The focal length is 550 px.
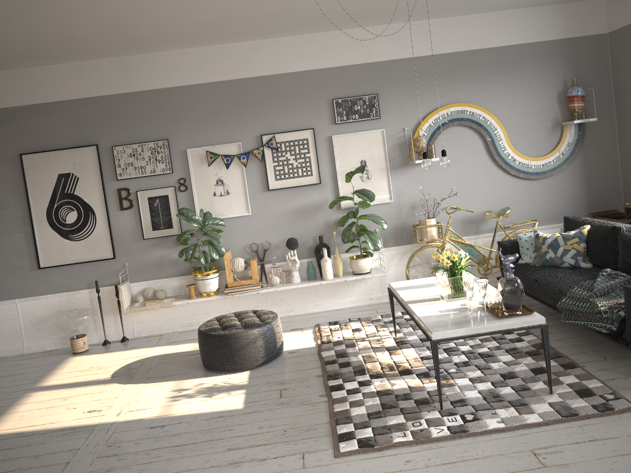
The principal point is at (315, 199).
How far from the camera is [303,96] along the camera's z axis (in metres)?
5.87

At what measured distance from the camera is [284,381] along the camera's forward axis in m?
4.17

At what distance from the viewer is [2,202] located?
578 cm

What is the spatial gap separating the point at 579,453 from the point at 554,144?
13.2 feet

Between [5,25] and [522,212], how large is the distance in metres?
5.28

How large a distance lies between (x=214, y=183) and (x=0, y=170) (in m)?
2.25

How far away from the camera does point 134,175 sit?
5814 mm

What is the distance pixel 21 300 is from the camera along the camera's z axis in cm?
583

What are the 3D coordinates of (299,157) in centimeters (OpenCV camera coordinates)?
(-18, -45, 589)

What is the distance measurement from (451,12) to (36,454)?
209 inches

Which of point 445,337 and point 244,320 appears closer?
point 445,337

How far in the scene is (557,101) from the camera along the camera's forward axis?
602 cm

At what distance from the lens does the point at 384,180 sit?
5957mm

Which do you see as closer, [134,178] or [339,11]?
[339,11]

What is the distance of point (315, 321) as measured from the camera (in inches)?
223

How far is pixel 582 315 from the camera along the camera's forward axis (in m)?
3.87

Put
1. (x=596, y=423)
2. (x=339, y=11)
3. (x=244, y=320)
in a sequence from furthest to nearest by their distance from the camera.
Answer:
1. (x=339, y=11)
2. (x=244, y=320)
3. (x=596, y=423)

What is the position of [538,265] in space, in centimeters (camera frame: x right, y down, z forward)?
(207, 61, 506)

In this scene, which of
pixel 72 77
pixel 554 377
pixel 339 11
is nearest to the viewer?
pixel 554 377

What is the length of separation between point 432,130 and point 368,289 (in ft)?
6.15

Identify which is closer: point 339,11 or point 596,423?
point 596,423

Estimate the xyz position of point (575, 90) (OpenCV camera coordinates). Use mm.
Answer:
(2785, -1163, 5845)

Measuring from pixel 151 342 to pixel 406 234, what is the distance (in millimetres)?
2948
